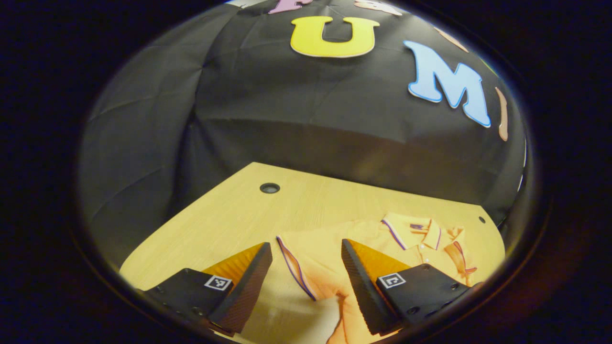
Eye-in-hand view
<question>In this image, is the surface at 290,176 over 70 cm away from the camera?
a. Yes
b. No</question>
<answer>b.</answer>
<question>What depth does the camera see the surface at 213,146 at?
a. 131 cm
b. 60 cm
c. 283 cm
d. 28 cm</question>
<answer>b.</answer>
<question>Is the surface at 424,176 more in the foreground than the surface at 278,263?
a. No
b. Yes</question>
<answer>a.</answer>
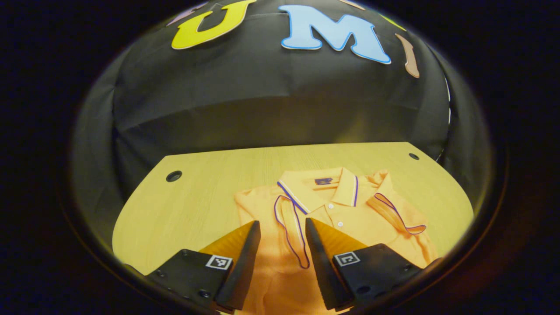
<question>In this image, is the surface at 286,106 over 55 cm away from the camera?
a. Yes
b. No</question>
<answer>b.</answer>
<question>What depth does the camera see the surface at 218,80 at?
a. 160 cm
b. 93 cm
c. 31 cm
d. 54 cm</question>
<answer>c.</answer>
<question>Is the surface at 224,170 more in the foreground than the surface at 213,127?
a. No
b. Yes</question>
<answer>b.</answer>
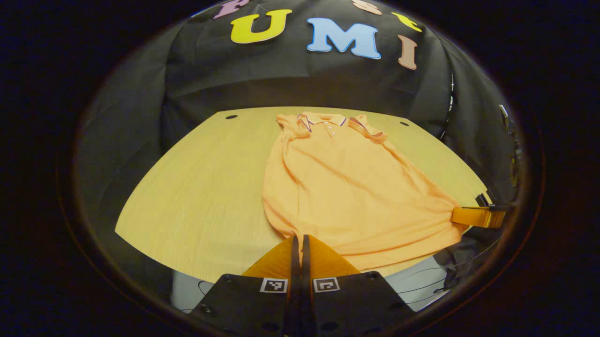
<question>In this image, is the surface at 396,204 over 48 cm away from the camera?
a. No
b. Yes</question>
<answer>a.</answer>
<question>What depth does the camera see the surface at 220,114 at?
a. 34 cm
b. 66 cm
c. 18 cm
d. 9 cm</question>
<answer>b.</answer>
<question>Is the surface at 266,69 more in the foreground than the surface at 285,156?
a. No
b. Yes</question>
<answer>a.</answer>
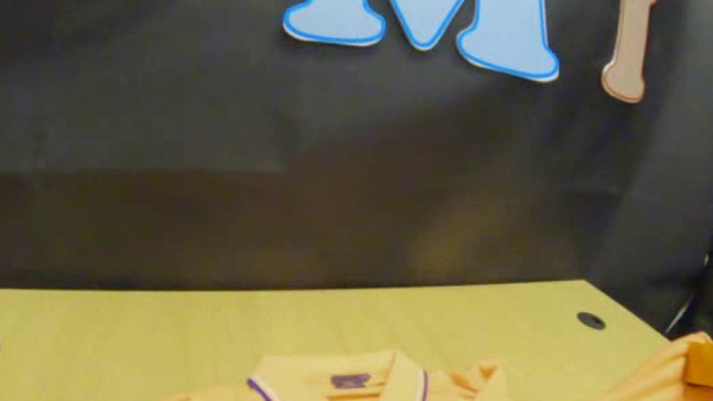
<question>In this image, is the surface at 505,37 over 30 cm away from the camera?
a. No
b. Yes</question>
<answer>b.</answer>
<question>What depth does the camera see the surface at 432,304 at?
a. 29 cm
b. 61 cm</question>
<answer>b.</answer>
<question>Is the surface at 12,354 more in the foreground than the surface at 555,346?
a. No
b. Yes</question>
<answer>b.</answer>
